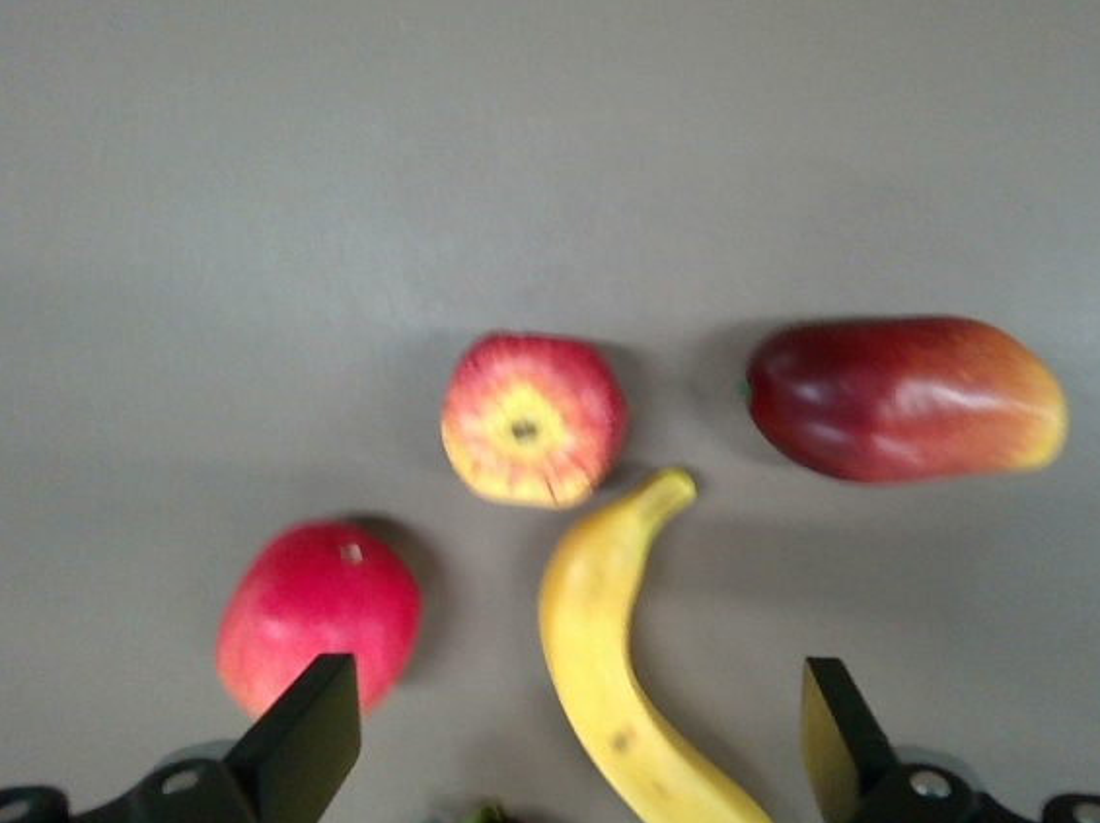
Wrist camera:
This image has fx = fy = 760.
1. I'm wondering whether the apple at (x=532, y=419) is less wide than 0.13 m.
yes
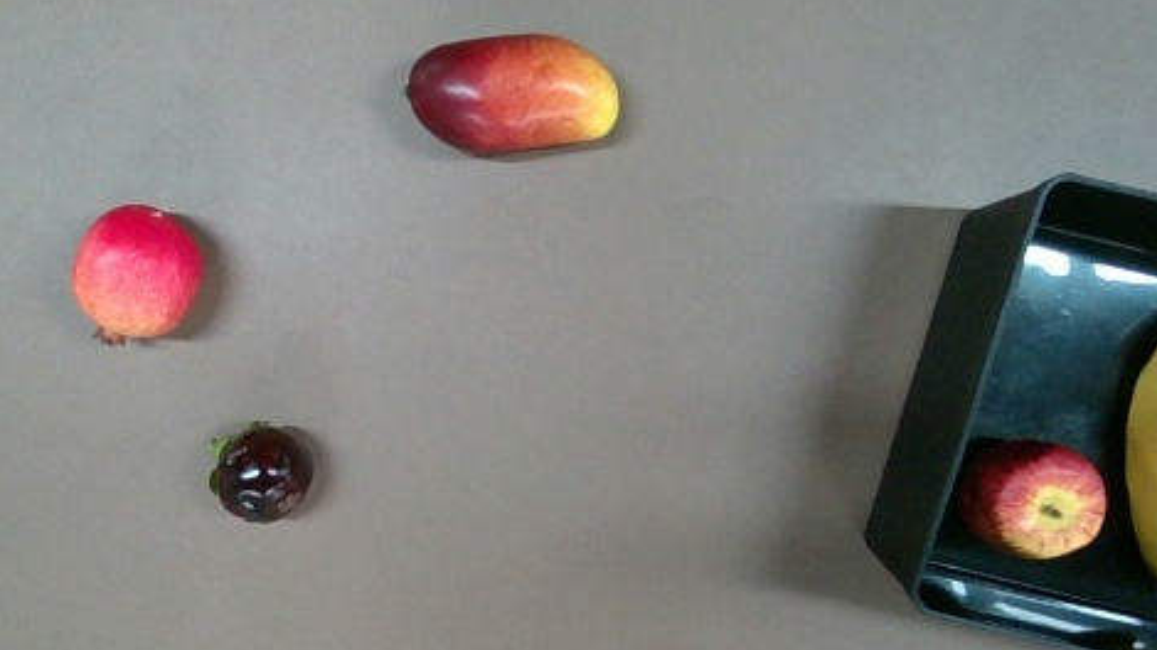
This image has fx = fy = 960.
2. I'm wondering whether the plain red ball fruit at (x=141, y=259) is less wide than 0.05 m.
no
